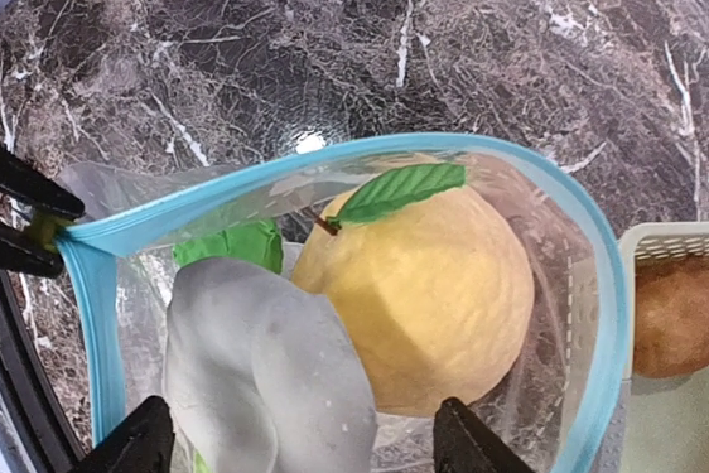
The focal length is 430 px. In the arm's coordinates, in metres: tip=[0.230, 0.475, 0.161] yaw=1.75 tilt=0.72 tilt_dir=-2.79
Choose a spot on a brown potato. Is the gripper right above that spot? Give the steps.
Brown potato: pixel (662, 352)
Going straight down, the gripper lands at: (303, 422)
Error right in the picture ≈ 0.168 m
Error up in the picture ≈ -0.008 m (measured in the arm's xy plane; from this camera angle, the point appears above the landing spot)
Picture right, in the arm's axes = (cos(yaw), sin(yaw)) = (cos(1.75), sin(1.75)) = (-0.178, 0.984)
Picture up, in the arm's axes = (-sin(yaw), cos(yaw)) = (-0.984, -0.178)
Move = error right × picture right + error up × picture up = 0.168 × (-0.178, 0.984) + (-0.008) × (-0.984, -0.178) = (-0.022, 0.167) m
New position = tip + move = (0.230, 0.475) + (-0.022, 0.167) = (0.208, 0.642) m
Length of the move = √((-0.022)² + 0.167²) = 0.168 m
Lined up (within 0.02 m)? 0.168 ≥ 0.02, so no
